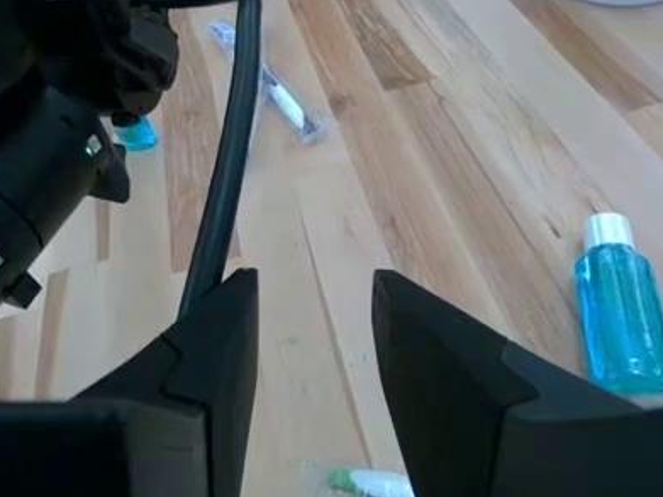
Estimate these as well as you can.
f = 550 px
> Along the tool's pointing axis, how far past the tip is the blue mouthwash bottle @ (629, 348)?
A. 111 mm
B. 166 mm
A.
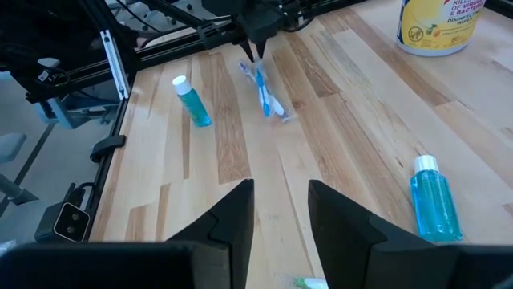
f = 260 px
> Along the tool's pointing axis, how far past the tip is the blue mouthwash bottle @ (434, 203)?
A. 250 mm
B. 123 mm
B.
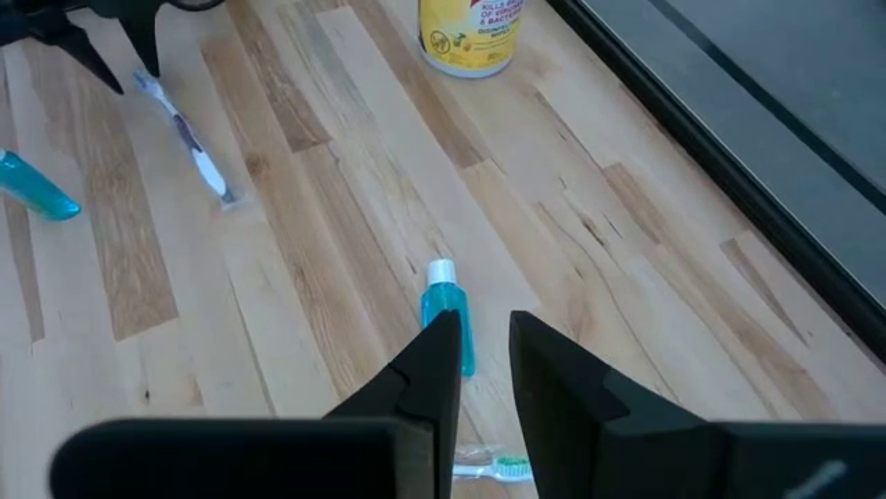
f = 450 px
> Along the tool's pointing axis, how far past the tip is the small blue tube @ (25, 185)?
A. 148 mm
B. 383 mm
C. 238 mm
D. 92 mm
C.
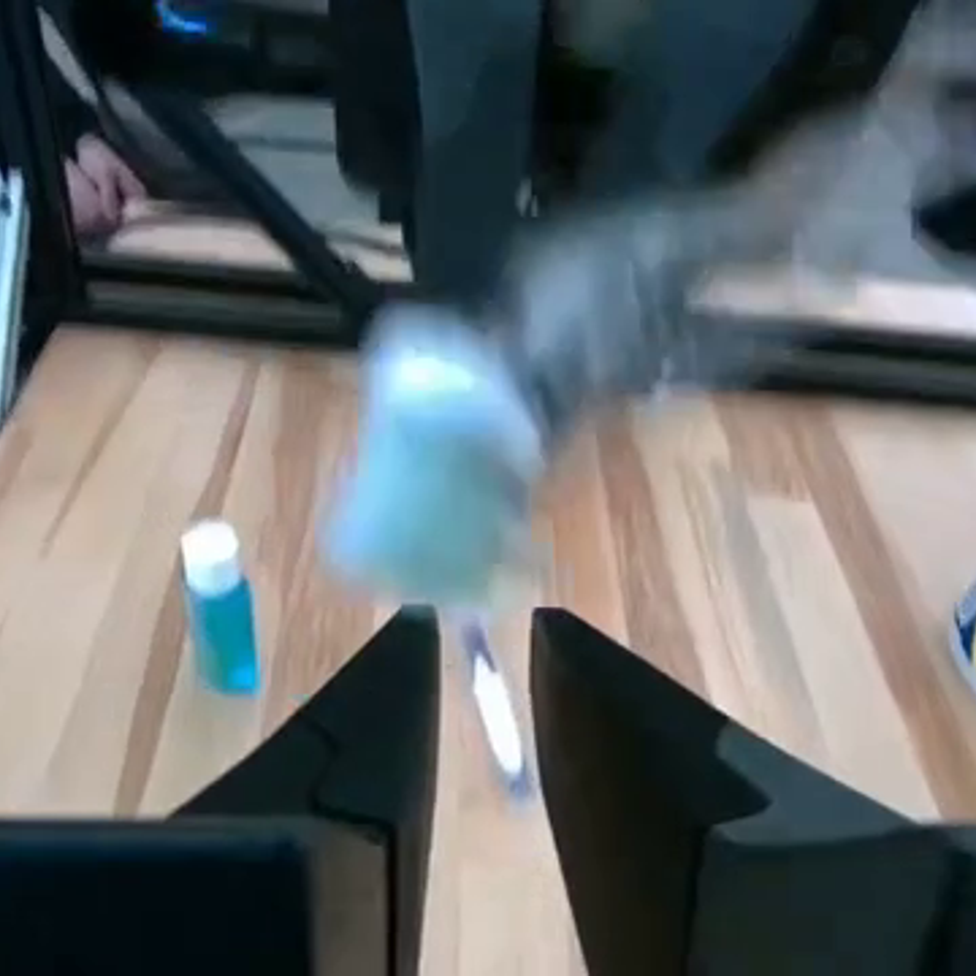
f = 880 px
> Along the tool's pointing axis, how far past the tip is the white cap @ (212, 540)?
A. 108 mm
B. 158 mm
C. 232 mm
C.
